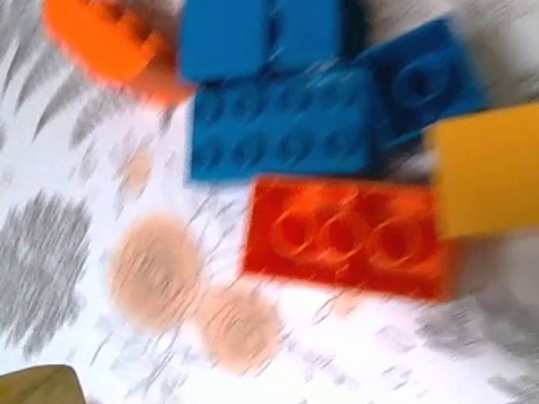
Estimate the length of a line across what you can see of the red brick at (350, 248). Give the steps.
Physical span ≈ 3.2 cm
Edges: (346, 289), (359, 182)
Span in pixels = √((359 - 346)² + (289 - 182)²) = 108 px
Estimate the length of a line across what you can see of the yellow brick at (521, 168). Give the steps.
Physical span ≈ 3.2 cm
Edges: (512, 107), (530, 227)
Span in pixels = √((530 - 512)² + (227 - 107)²) = 121 px
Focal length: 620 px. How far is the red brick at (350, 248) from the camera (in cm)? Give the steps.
Depth = focal length · physical span / span in pixels = 620 · 3.2 / 108 = 18.4 cm
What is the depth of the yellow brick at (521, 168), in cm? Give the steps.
Depth = focal length · physical span / span in pixels = 620 · 3.2 / 121 = 16.4 cm
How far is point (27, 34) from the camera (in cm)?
27.8
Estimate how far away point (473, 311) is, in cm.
18.7
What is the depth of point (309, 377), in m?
0.200
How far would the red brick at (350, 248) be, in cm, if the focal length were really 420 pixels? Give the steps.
Depth = focal length · physical span / span in pixels = 420 · 3.2 / 108 = 12.4 cm
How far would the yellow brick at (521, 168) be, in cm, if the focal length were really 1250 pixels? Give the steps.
Depth = focal length · physical span / span in pixels = 1250 · 3.2 / 121 = 33.1 cm
